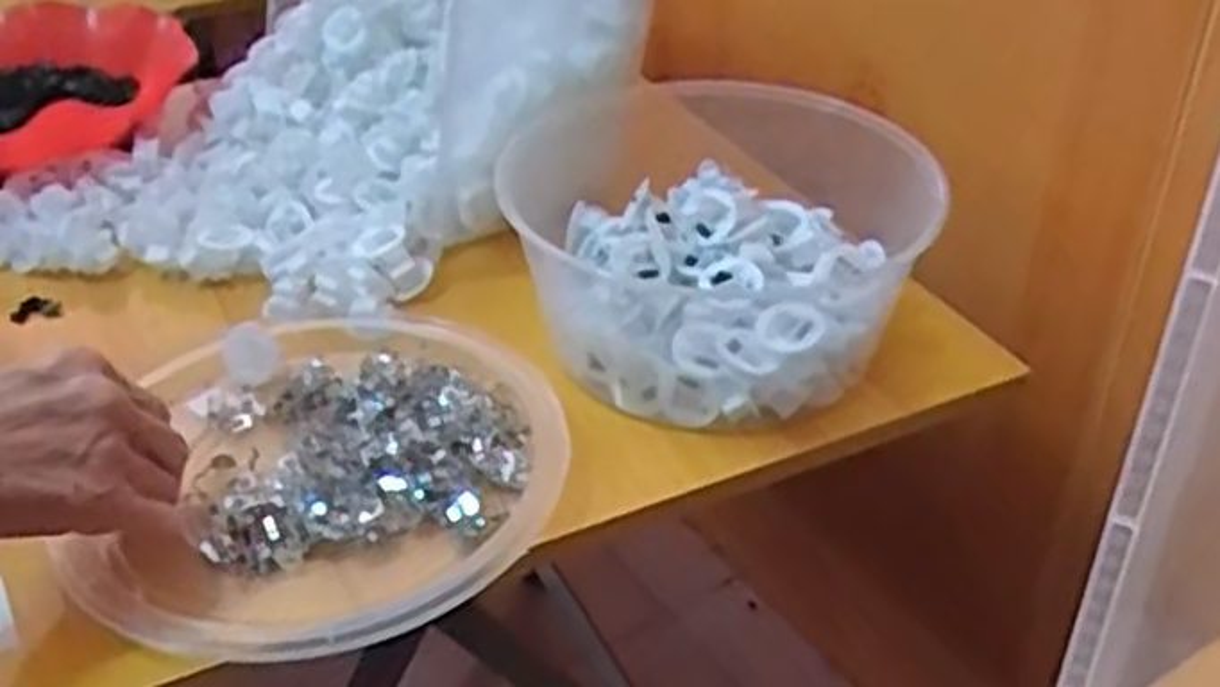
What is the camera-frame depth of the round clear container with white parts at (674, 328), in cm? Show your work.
Edges: (496, 197), (948, 197)
Physical span across the view ≈ 25.8 cm
Span in pixels = 948 - 496 = 452 px
Focal length ≈ 1210 px
Distance from the camera = focal length · physical span / span in pixels = 1210 · 25.8 / 452 = 69.1 cm
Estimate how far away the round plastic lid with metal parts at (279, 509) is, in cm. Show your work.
Edges: (52, 555), (568, 427)
Physical span across the view ≈ 25.7 cm
Span in pixels = √((568 - 52)² + (555 - 427)²) = 532 px
Distance from the camera = focal length · physical span / span in pixels = 1210 · 25.7 / 532 = 58.5 cm
